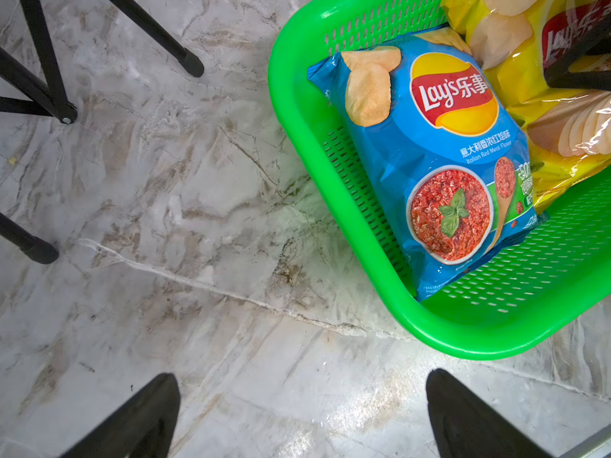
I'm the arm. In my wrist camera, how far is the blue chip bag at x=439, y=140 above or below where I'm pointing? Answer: 6.2 centimeters up
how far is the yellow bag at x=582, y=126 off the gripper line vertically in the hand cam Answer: 7.0 centimeters up
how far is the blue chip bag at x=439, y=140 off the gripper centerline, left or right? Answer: 10.2 centimeters right
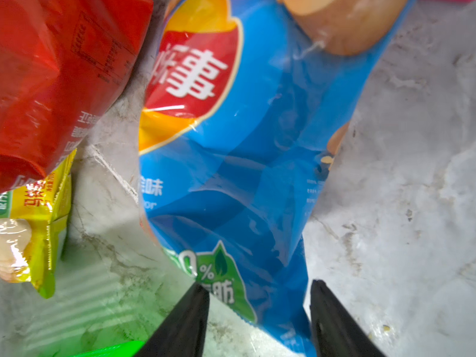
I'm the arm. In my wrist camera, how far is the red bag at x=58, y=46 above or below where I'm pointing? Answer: 9.8 centimeters up
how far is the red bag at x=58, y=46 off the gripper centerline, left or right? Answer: 12.3 centimeters left
